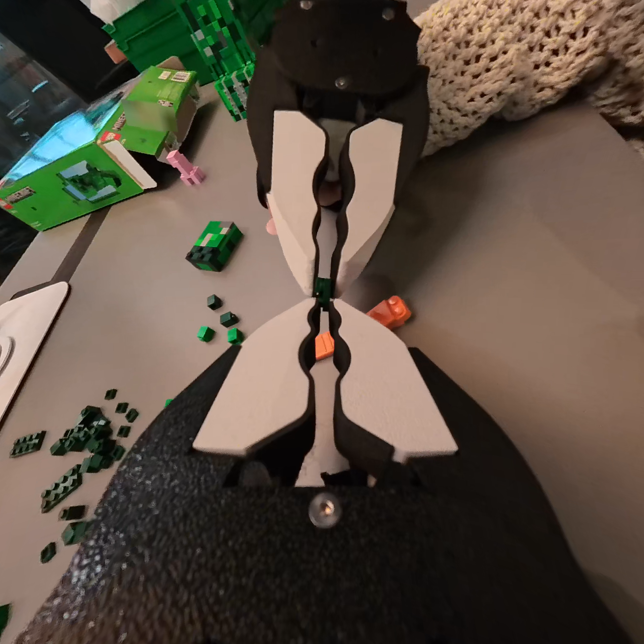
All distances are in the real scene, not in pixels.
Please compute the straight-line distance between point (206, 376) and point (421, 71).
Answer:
0.177 m.
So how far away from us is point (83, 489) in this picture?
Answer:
0.195 m.
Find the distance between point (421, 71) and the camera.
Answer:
0.138 m.
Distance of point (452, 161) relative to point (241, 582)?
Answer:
0.271 m.
